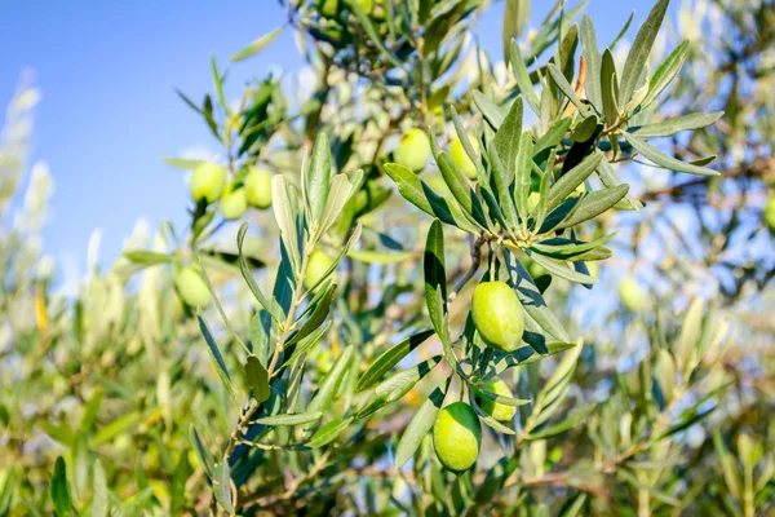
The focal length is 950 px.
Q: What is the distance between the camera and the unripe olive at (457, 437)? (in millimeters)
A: Approximately 355mm
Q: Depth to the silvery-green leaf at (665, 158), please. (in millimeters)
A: Approximately 355mm
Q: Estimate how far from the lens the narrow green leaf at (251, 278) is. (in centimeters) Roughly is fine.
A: Approximately 34cm
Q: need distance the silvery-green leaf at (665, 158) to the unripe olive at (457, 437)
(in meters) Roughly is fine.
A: Approximately 0.13m
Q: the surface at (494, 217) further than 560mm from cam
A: Nope
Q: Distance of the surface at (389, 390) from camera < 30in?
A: Yep
